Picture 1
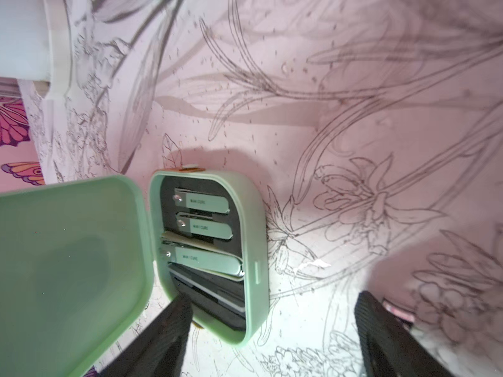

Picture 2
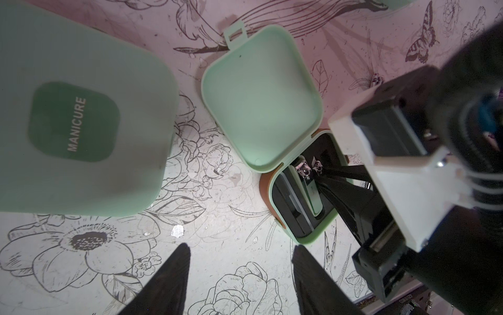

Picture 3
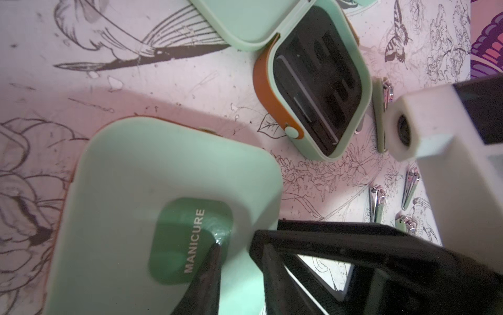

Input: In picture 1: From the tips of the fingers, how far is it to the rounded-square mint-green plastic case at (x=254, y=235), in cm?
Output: 3.6 centimeters
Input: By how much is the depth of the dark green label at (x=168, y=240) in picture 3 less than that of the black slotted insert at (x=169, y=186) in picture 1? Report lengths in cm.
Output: 8.0 centimeters
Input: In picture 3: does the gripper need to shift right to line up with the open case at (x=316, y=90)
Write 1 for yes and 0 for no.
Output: 1
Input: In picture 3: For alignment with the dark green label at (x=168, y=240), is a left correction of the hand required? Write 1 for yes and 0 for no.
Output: 1
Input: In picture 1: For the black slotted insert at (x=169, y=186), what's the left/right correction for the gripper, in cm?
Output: left: 8.2 centimeters
